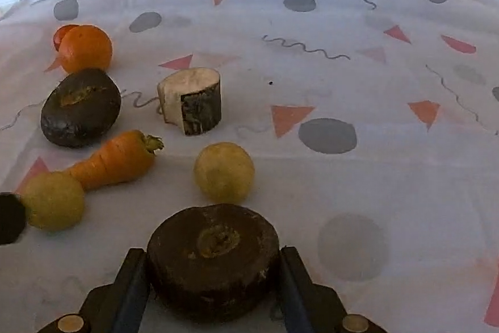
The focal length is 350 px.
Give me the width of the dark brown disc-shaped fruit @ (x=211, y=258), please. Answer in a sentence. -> The estimated width of the dark brown disc-shaped fruit @ (x=211, y=258) is 1.6in.
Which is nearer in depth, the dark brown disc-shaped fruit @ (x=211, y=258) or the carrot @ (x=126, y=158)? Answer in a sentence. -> Of the dark brown disc-shaped fruit @ (x=211, y=258) and the carrot @ (x=126, y=158), the shallower in depth is the dark brown disc-shaped fruit.
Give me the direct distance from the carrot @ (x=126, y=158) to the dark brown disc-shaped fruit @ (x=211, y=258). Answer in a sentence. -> distance from the carrot @ (x=126, y=158) to the dark brown disc-shaped fruit @ (x=211, y=258) is roughly 2.6in
